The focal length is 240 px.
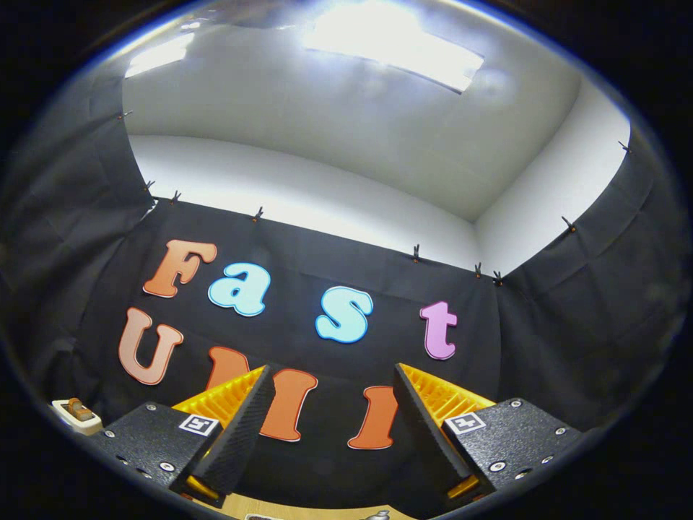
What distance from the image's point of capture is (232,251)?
86.7 cm

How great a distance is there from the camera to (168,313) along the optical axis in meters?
0.651

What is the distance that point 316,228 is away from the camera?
1150 millimetres

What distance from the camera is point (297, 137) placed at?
138.4cm

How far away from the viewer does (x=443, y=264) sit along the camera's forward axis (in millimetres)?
1019

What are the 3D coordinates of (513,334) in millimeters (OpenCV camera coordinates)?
(690, 335, 746)

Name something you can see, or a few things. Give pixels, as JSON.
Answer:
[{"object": "bright ceiling light panel", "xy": [395, 50]}]

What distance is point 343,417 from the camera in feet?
1.822

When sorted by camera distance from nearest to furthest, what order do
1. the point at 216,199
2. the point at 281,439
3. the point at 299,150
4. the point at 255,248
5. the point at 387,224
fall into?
1. the point at 281,439
2. the point at 255,248
3. the point at 216,199
4. the point at 387,224
5. the point at 299,150

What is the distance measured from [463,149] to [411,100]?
0.471 meters

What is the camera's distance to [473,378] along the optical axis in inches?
26.61

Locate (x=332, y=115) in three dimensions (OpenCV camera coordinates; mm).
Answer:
(-74, -1026, 1207)

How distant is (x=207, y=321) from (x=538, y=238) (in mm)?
1601

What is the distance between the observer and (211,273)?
788 mm

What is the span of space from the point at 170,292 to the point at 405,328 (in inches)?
34.64

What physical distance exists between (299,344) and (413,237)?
941 millimetres

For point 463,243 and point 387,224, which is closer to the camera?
point 387,224

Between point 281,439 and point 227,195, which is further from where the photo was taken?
point 227,195
